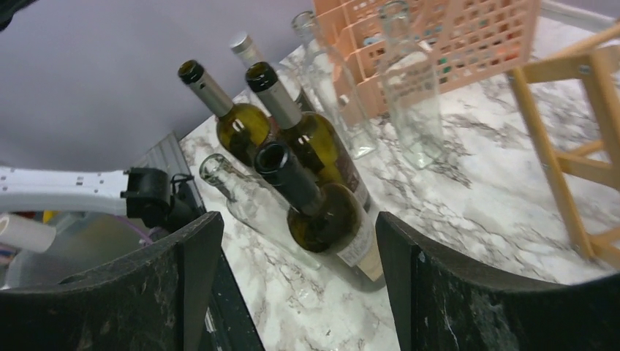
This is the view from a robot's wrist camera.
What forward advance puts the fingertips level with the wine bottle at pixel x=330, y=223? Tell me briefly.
About 6.8 cm.
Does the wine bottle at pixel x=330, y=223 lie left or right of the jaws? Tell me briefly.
Right.
